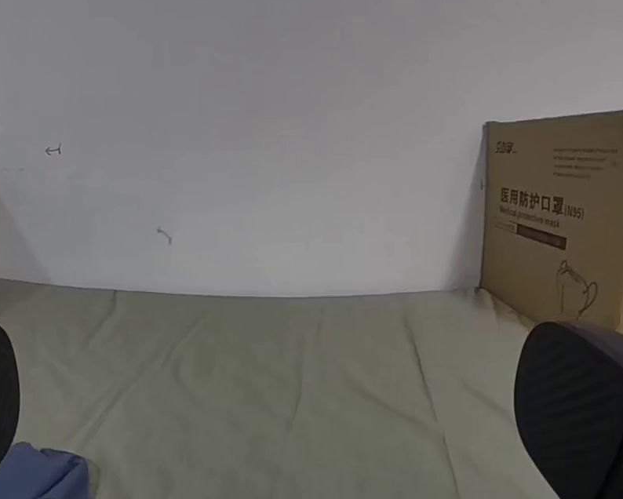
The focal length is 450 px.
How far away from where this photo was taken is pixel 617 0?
1.222 metres

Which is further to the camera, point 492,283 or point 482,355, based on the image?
point 492,283

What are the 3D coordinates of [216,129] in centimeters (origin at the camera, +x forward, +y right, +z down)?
(114.7, -25.4, -31.6)

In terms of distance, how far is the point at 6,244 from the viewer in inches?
44.69

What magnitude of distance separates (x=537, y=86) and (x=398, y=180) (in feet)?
1.825

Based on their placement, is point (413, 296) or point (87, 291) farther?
point (413, 296)

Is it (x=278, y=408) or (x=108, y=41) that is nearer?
(x=278, y=408)

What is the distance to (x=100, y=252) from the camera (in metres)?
1.179

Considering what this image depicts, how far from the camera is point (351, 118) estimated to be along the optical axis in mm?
1191

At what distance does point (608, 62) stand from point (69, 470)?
1789 millimetres

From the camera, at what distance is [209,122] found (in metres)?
1.139

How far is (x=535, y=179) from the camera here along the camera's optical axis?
1026mm

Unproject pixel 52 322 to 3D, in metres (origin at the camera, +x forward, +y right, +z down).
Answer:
(0.913, -0.572, 0.200)

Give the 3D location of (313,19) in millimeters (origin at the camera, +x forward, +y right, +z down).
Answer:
(1113, 14, -628)

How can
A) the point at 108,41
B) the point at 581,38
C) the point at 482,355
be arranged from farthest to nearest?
1. the point at 581,38
2. the point at 108,41
3. the point at 482,355

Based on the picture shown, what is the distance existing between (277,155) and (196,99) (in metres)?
0.270

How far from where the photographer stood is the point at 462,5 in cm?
115.9

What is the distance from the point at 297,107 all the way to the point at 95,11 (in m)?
0.649

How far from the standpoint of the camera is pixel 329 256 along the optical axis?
126.9 cm

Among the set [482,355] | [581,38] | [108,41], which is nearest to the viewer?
[482,355]

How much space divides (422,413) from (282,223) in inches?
27.09

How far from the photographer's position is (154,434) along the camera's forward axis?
0.602 meters

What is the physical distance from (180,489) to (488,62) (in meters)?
1.303
